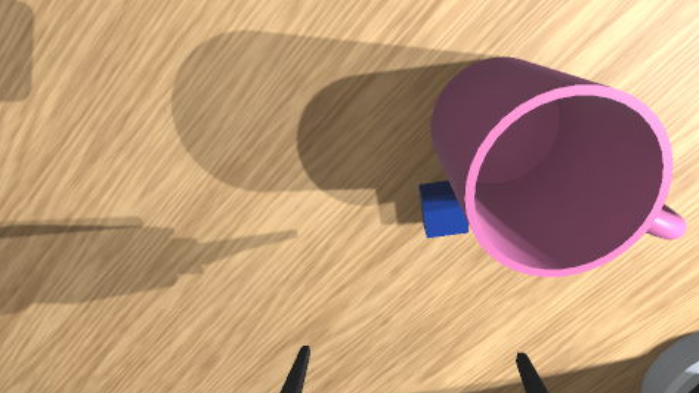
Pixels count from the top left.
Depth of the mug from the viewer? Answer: 200 mm
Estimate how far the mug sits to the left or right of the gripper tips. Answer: 70 mm right
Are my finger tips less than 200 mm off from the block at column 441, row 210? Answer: Yes
